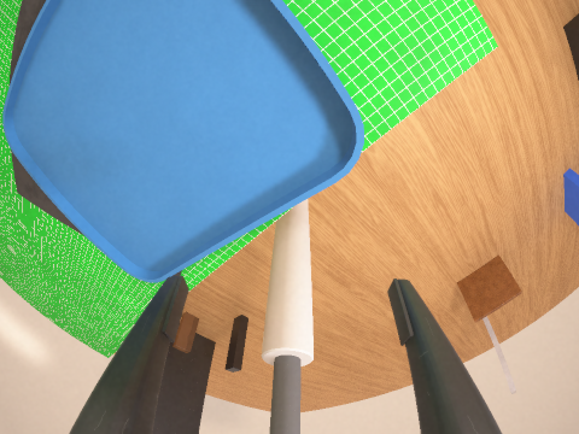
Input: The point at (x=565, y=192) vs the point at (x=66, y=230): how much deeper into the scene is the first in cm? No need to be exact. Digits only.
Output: 82
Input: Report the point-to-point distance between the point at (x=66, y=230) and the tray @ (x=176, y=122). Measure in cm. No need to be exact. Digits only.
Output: 26
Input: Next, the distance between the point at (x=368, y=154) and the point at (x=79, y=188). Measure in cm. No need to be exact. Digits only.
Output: 109
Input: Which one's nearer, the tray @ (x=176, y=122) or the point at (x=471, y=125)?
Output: tray @ (x=176, y=122)
